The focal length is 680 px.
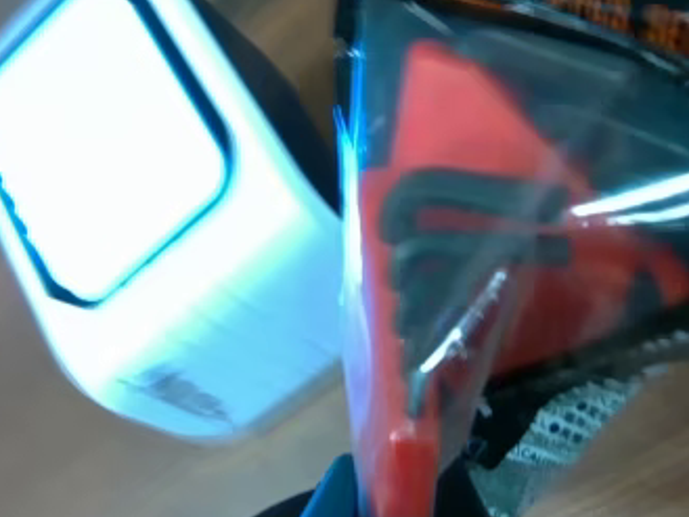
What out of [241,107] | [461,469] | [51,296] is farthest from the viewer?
[51,296]

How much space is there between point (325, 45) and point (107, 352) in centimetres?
15.5

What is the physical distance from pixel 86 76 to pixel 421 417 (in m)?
0.170

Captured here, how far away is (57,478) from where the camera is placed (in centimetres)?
28.7

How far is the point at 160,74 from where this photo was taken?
0.639 ft

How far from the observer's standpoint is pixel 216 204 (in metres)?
0.183

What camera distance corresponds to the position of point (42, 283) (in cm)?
20.7

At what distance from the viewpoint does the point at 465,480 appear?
8.2 cm

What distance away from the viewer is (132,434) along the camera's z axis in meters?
0.270

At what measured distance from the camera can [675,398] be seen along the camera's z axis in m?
0.160

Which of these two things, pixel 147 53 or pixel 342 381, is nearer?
pixel 147 53

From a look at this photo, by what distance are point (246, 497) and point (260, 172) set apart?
113 millimetres

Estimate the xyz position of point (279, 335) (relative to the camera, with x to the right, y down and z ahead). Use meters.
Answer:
(-0.018, 0.022, 0.199)

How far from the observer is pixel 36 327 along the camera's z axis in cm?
33.6

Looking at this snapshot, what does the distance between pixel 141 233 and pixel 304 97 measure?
111 mm

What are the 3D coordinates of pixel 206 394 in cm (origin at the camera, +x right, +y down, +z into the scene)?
(-4.1, 4.1, 21.0)

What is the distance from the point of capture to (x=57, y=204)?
0.679 ft

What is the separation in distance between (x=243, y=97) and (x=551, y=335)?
122mm

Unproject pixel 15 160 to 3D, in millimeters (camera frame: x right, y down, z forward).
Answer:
(-100, -30, 216)

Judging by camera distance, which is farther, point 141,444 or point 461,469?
point 141,444

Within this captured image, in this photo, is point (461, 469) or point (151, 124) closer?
point (461, 469)

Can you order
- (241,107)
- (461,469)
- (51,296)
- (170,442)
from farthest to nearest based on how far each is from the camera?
(170,442)
(51,296)
(241,107)
(461,469)

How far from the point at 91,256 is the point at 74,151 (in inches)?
1.26
